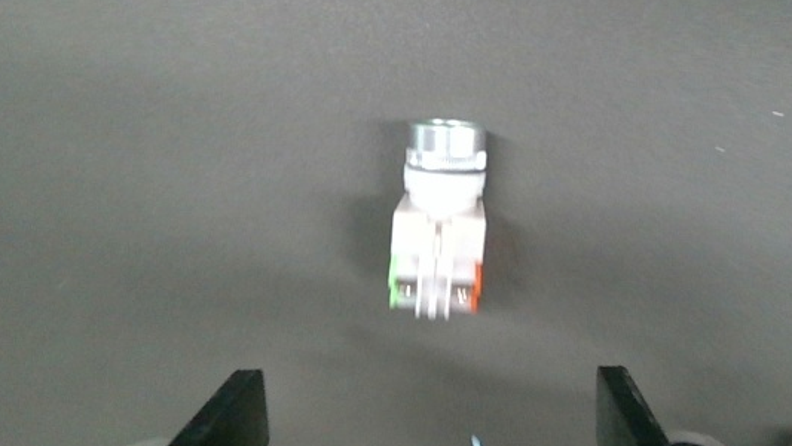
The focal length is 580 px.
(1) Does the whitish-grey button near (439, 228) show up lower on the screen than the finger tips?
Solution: No.
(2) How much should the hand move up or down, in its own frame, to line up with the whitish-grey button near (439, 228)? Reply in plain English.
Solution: Go 4.7cm up.
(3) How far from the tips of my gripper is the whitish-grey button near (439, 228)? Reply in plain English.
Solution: The whitish-grey button near (439, 228) is 5.5cm away.
